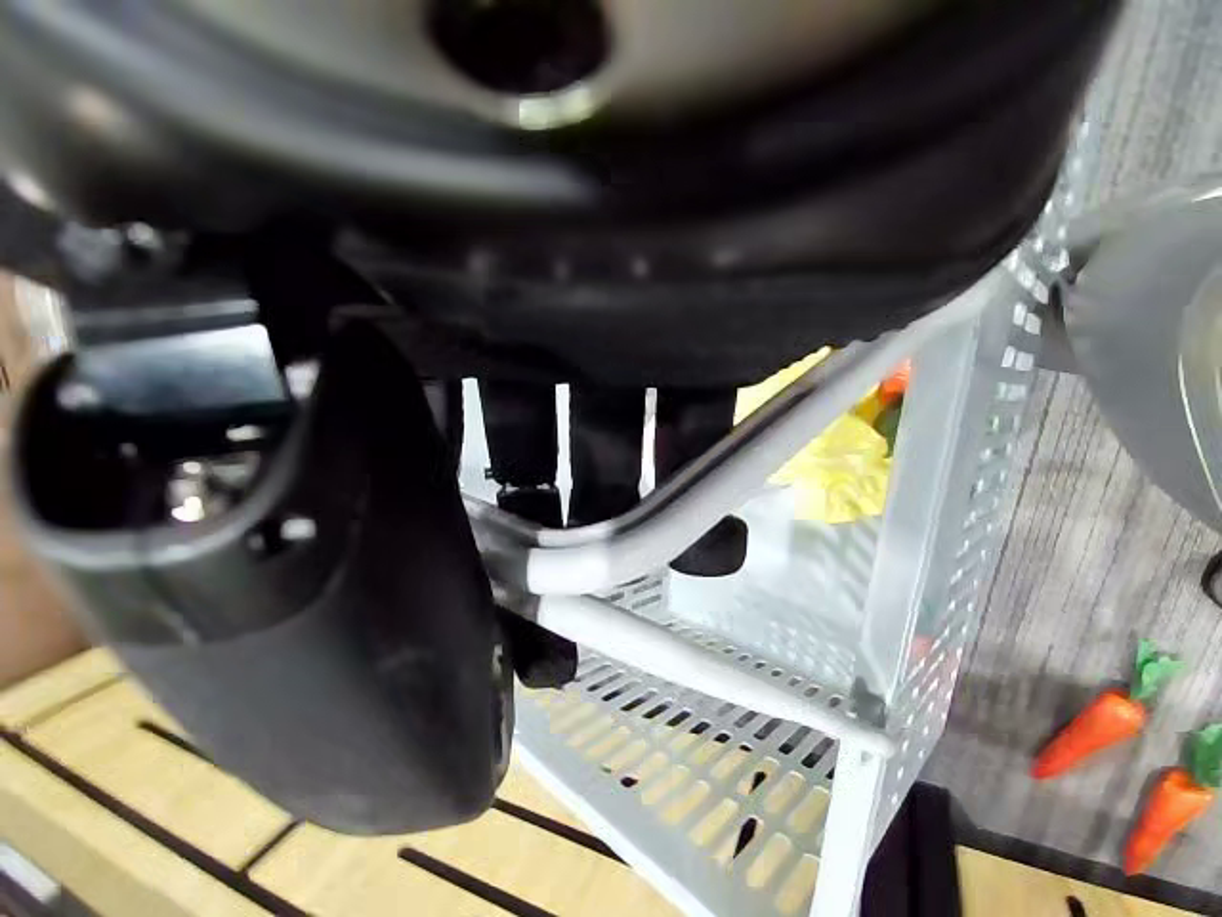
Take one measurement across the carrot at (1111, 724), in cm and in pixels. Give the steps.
True size ~ 5.9 cm
Edges: (1089, 704), (1127, 738)
Size in the image = sqrt((1127 - 1089)**2 + (738 - 704)**2) = 51 px
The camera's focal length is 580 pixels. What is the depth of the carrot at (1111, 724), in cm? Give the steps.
Depth = focal length * true size / size in the image = 580 * 5.9 / 51 = 67.1 cm
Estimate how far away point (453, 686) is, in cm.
6.1
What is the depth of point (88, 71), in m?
0.04
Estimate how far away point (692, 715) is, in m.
0.29
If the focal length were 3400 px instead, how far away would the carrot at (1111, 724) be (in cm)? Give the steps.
Depth = focal length * true size / size in the image = 3400 * 5.9 / 51 = 393.3 cm
